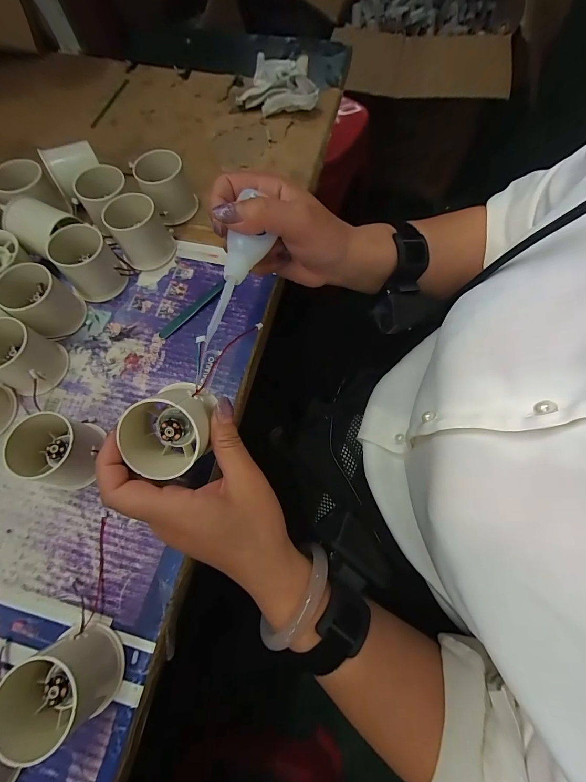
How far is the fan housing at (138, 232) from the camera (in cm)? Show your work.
Edges: (116, 196), (163, 266)
Real size: about 8.8 cm
Size in the image = sqrt((163 - 116)^2 + (266 - 196)^2) = 84 px
Focal length: about 330 px
Distance from the camera = focal length * real size / size in the image = 330 * 8.8 / 84 = 34.6 cm
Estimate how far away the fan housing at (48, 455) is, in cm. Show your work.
Edges: (5, 440), (95, 463)
Real size: about 7.6 cm
Size in the image = sqrt((95 - 5)^2 + (463 - 440)^2) = 93 px
Distance from the camera = focal length * real size / size in the image = 330 * 7.6 / 93 = 27.0 cm
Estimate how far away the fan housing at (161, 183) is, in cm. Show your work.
Edges: (148, 151), (184, 223)
Real size: about 9.0 cm
Size in the image = sqrt((184 - 148)^2 + (223 - 151)^2) = 80 px
Distance from the camera = focal length * real size / size in the image = 330 * 9.0 / 80 = 37.1 cm
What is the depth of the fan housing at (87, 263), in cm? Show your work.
Edges: (59, 228), (118, 295)
Real size: about 9.0 cm
Size in the image = sqrt((118 - 59)^2 + (295 - 228)^2) = 89 px
Distance from the camera = focal length * real size / size in the image = 330 * 9.0 / 89 = 33.4 cm
